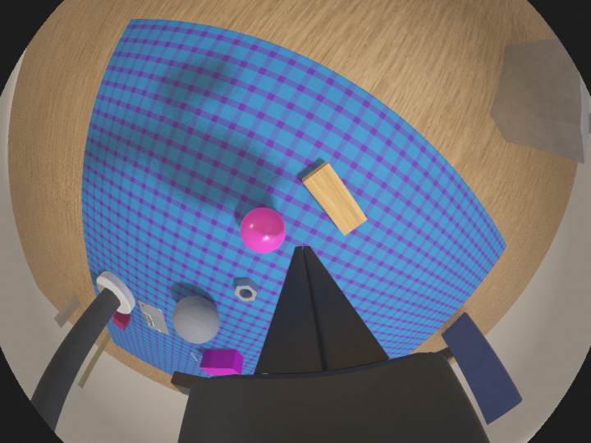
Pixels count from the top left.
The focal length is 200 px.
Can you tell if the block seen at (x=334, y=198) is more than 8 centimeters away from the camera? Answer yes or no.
yes
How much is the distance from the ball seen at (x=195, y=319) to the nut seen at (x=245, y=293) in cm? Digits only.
7.2
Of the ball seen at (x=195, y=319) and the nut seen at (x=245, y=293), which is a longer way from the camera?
nut
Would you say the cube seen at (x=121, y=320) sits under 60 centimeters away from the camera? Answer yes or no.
yes
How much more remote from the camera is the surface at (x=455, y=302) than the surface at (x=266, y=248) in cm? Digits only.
11.3
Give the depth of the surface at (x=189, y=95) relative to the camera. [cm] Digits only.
14.9
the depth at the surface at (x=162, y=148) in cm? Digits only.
16.8
